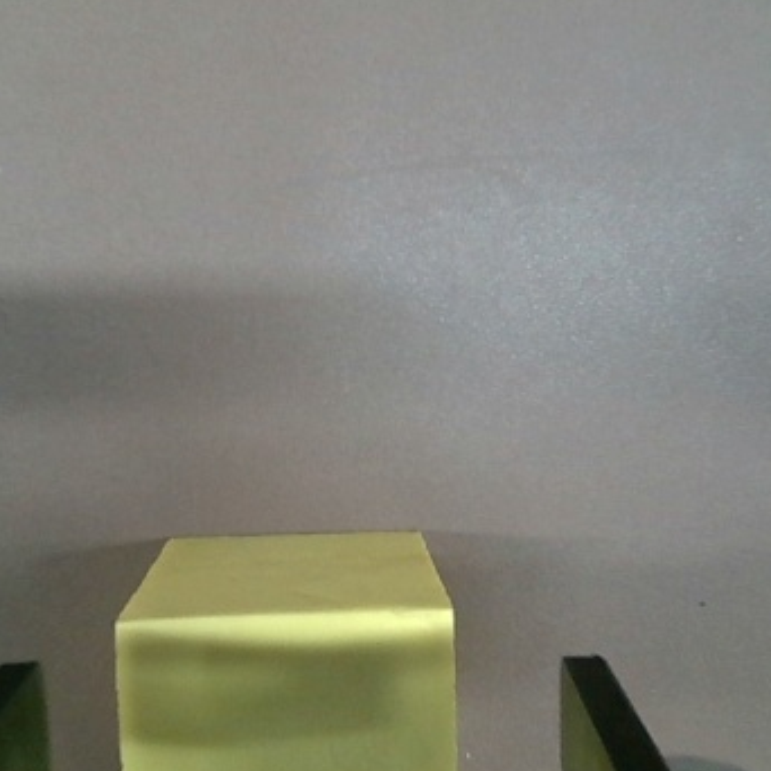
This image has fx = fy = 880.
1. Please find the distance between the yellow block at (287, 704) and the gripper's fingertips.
~0.015 m
